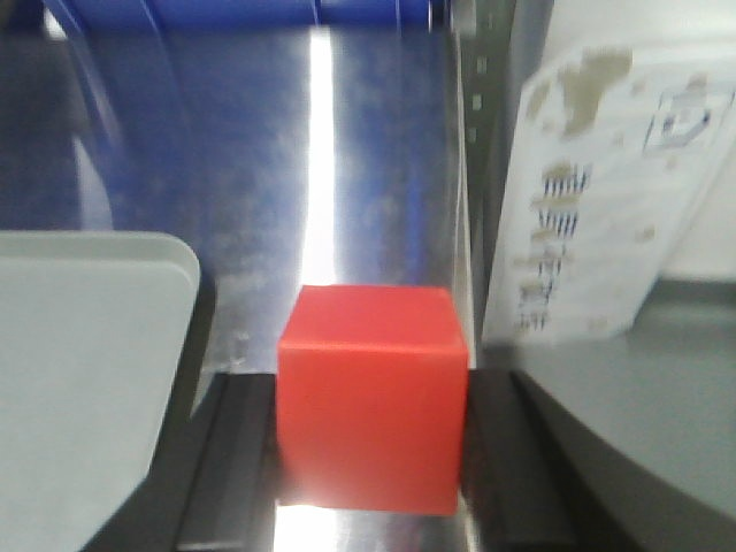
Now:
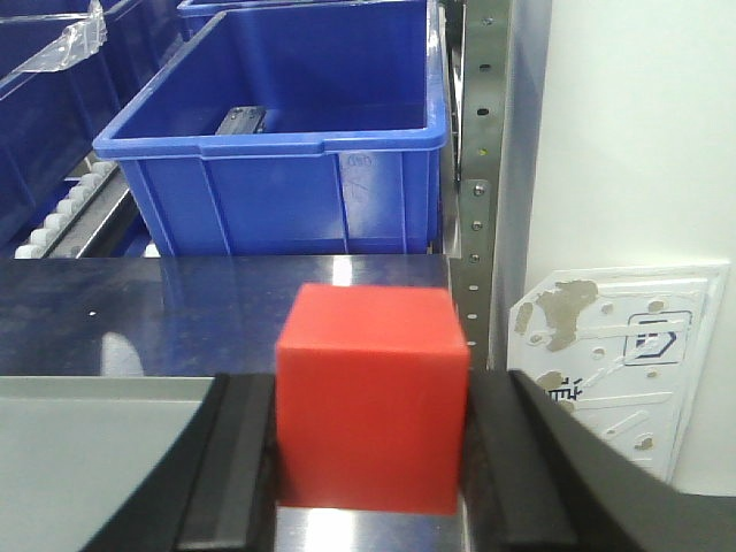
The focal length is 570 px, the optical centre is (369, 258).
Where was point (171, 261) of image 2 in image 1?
[82, 46]
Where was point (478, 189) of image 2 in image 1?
out of view
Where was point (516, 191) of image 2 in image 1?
out of view
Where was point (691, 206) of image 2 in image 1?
out of view
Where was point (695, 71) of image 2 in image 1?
out of view
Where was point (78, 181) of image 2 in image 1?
out of view
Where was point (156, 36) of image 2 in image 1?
out of view
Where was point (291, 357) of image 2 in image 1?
moved
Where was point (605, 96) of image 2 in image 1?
out of view
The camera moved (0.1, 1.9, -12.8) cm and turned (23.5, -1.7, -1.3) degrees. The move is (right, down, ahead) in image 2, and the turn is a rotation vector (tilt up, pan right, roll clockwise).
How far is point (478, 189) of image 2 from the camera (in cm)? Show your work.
In image 1: out of view, so can't triangulate
Depth by eye ≈ 68.8 cm
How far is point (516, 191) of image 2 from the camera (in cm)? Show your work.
In image 1: out of view, so can't triangulate
Depth by eye ≈ 84.7 cm
